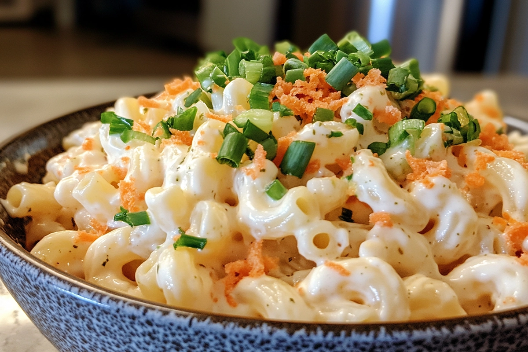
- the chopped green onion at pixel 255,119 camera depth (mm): 243
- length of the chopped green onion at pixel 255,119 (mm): 11
